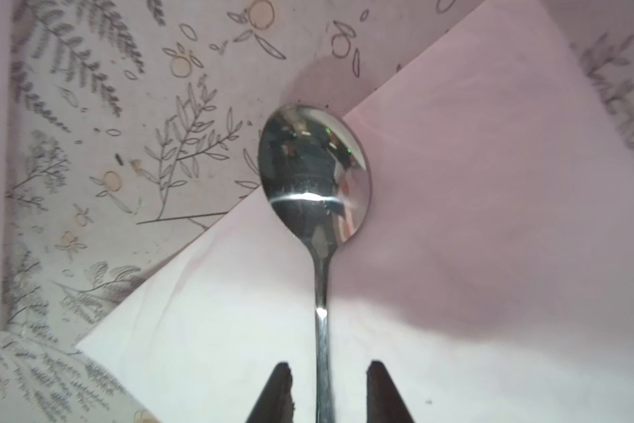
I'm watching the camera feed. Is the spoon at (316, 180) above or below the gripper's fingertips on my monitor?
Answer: The spoon at (316, 180) appears above the gripper's fingertips in the photo.
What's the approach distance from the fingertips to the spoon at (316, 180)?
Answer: About 0.022 m along the axis.
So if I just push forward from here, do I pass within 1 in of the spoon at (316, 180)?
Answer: no
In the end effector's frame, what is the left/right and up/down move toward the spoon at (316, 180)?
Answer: Shift 0.003 m to the left and 0.049 m up.
